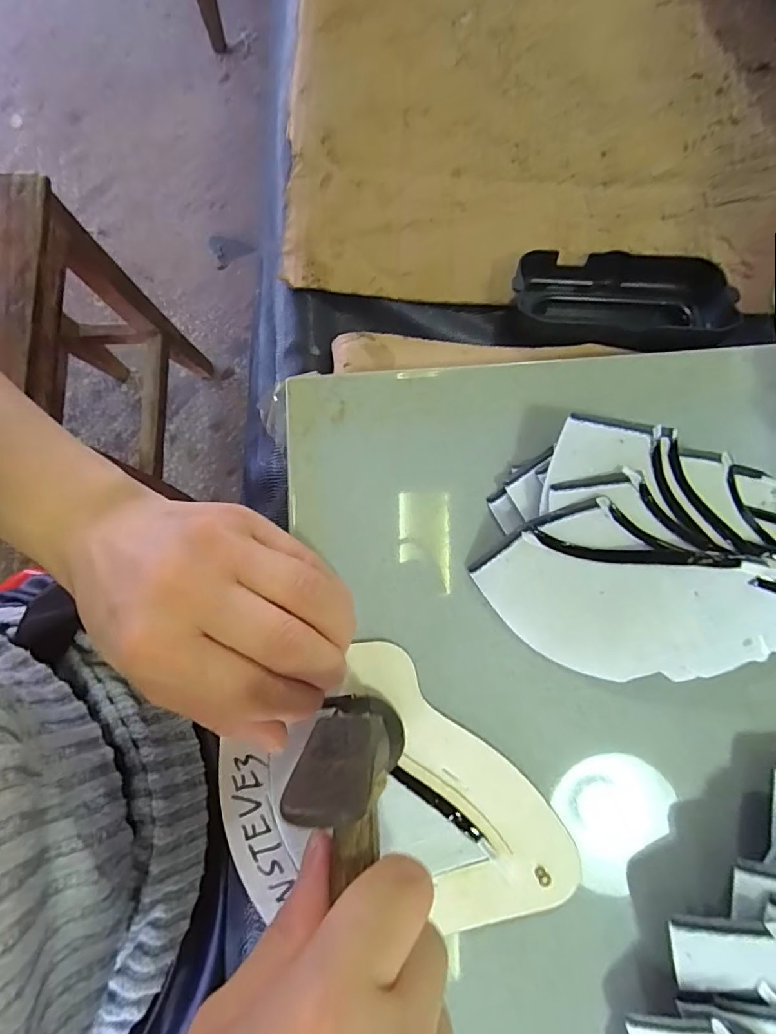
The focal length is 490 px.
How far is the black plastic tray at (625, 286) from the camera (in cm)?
26.7
